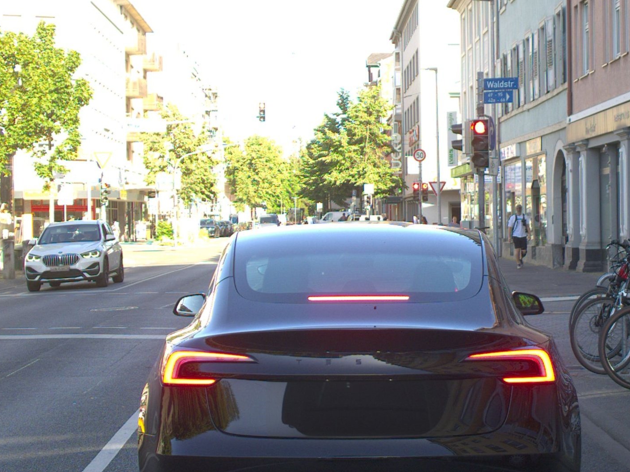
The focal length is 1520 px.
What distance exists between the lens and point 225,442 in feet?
18.9

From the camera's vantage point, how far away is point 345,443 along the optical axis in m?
5.69

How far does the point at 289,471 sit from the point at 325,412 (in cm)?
25

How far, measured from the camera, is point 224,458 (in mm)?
5742

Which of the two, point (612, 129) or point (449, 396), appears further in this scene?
point (612, 129)

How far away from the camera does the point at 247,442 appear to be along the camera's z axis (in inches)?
229

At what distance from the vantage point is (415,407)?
5731 millimetres

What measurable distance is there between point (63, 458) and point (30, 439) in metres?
0.84

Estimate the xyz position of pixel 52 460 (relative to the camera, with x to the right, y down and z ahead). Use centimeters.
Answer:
(-164, 139, 957)

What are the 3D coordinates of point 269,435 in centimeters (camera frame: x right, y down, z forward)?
(-17, 74, 572)

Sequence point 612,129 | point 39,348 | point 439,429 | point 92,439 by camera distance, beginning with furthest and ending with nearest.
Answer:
1. point 612,129
2. point 39,348
3. point 92,439
4. point 439,429

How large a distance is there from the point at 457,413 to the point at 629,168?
30122 millimetres

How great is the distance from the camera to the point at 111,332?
19598mm

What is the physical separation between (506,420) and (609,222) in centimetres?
3203

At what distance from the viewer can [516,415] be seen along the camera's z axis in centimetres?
572

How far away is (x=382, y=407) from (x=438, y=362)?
0.90 ft

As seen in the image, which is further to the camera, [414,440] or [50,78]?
[50,78]

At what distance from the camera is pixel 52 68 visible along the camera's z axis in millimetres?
45042

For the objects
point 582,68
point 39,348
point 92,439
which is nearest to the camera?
point 92,439

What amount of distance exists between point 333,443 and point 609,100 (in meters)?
31.2

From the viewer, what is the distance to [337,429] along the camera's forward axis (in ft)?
18.6

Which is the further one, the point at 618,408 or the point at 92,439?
the point at 618,408

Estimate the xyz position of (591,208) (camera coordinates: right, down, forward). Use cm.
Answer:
(707, -69, 3886)
